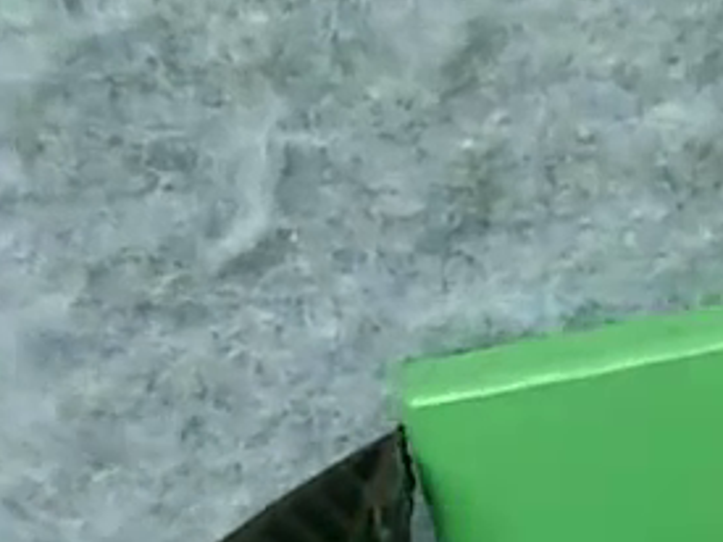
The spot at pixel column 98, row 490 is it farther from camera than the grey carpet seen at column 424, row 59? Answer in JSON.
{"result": true}
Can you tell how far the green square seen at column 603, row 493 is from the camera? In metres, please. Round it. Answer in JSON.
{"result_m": 0.11}
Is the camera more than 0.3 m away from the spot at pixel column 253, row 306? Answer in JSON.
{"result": false}
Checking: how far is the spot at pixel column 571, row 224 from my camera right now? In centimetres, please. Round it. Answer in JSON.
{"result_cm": 11}
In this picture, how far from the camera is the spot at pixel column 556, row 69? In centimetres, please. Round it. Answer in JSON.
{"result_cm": 11}
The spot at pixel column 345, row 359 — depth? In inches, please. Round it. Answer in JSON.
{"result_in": 5}
